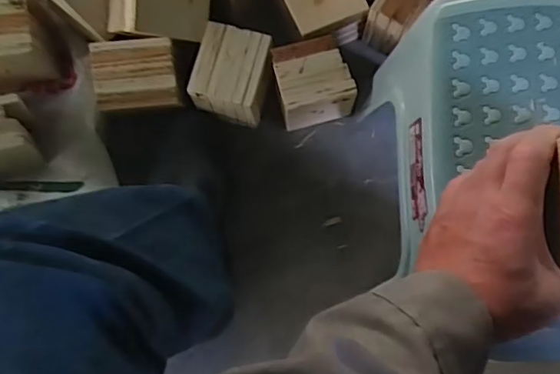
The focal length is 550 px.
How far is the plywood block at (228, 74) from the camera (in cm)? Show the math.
Edge pixels: (242, 28), (220, 116)
Actual size ~ 11.3 cm
Size in pixels = sqrt((242 - 220)**2 + (116 - 28)**2) = 91 px
Depth = focal length * actual size / size in pixels = 550 * 11.3 / 91 = 68.3 cm
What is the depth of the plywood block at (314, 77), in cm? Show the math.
Edge pixels: (304, 40), (324, 122)
Actual size ~ 10.7 cm
Size in pixels = sqrt((324 - 304)**2 + (122 - 40)**2) = 84 px
Depth = focal length * actual size / size in pixels = 550 * 10.7 / 84 = 70.1 cm
